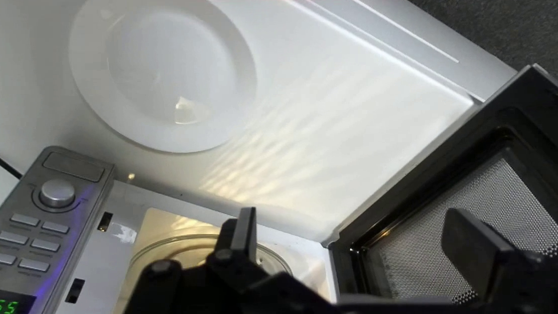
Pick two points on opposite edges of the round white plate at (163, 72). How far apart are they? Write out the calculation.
Real size ≈ 18.6 cm
Edge pixels: (73, 75), (255, 75)
Apparent size = 255 − 73 = 182 px
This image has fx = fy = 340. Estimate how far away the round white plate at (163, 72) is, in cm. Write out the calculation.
Distance from the camera = focal length × real size ÷ apparent size = 340 × 18.6 ÷ 182 = 34.7 cm
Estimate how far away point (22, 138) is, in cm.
42.3
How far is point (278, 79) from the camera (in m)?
0.383
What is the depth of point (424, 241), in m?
0.439
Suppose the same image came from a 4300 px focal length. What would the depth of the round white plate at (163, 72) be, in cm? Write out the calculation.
Distance from the camera = focal length × real size ÷ apparent size = 4300 × 18.6 ÷ 182 = 439.5 cm
